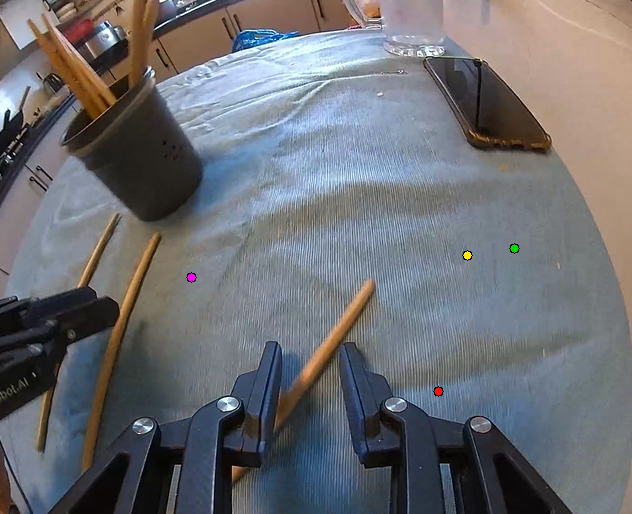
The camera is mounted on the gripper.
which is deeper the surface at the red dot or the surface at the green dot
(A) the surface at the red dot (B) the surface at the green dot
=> (B)
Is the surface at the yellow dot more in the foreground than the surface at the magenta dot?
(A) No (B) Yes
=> (B)
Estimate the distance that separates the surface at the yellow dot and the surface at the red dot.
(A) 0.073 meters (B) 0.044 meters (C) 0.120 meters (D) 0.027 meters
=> (A)
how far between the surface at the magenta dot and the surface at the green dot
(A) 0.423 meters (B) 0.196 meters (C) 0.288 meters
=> (B)
